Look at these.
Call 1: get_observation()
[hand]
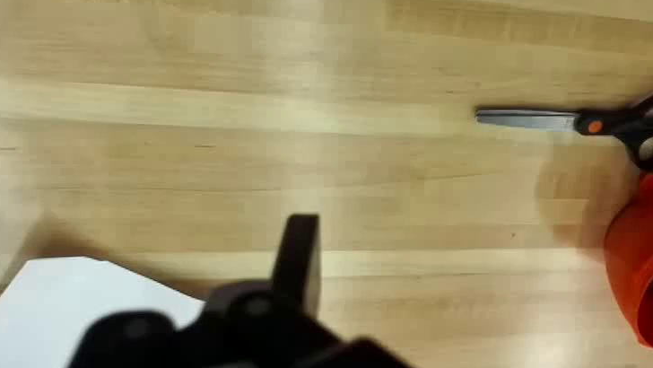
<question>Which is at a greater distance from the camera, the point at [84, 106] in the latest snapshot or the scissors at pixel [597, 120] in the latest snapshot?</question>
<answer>That's the scissors at pixel [597, 120] in the latest snapshot.</answer>
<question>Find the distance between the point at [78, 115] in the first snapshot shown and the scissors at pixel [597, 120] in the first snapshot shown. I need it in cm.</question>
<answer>Approximately 36.6 cm.</answer>
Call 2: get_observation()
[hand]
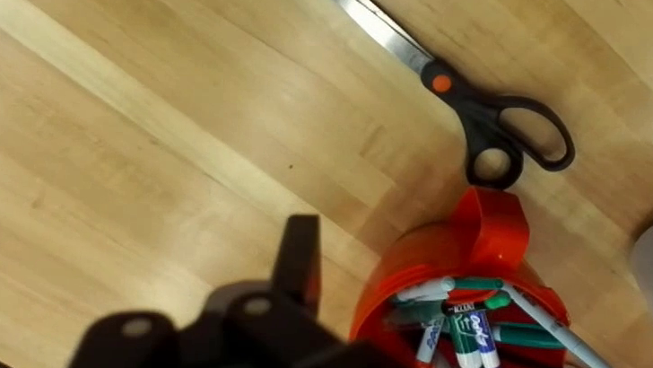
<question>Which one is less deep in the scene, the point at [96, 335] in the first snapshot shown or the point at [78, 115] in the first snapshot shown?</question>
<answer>The point at [96, 335] in the first snapshot shown sits closer.</answer>
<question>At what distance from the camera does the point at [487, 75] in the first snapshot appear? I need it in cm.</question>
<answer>Estimated at 46.0 cm.</answer>
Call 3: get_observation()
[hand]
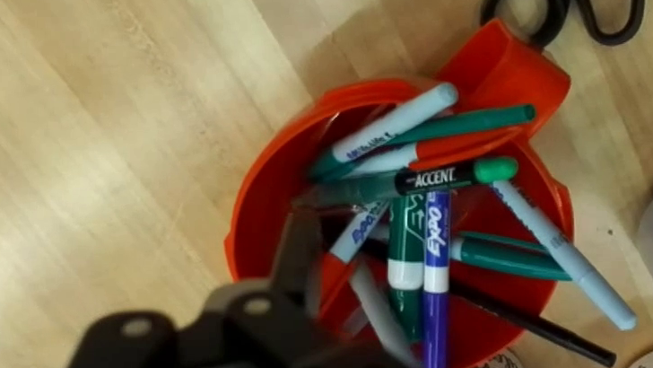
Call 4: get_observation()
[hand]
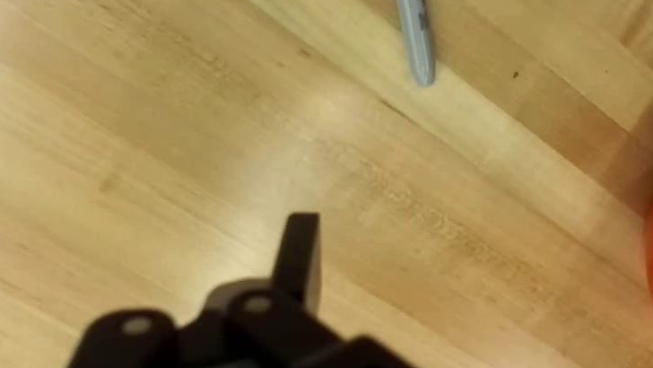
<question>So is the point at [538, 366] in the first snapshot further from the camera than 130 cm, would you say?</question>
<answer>No.</answer>
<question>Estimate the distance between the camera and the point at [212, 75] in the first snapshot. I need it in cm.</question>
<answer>Somewhere near 42.3 cm.</answer>
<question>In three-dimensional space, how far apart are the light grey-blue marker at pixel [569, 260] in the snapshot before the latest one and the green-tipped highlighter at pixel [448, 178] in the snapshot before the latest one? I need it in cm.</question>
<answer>They're about 5.7 cm apart.</answer>
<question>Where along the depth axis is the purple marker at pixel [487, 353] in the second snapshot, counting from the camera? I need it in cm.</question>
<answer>It's roughly 42.5 cm from the lens.</answer>
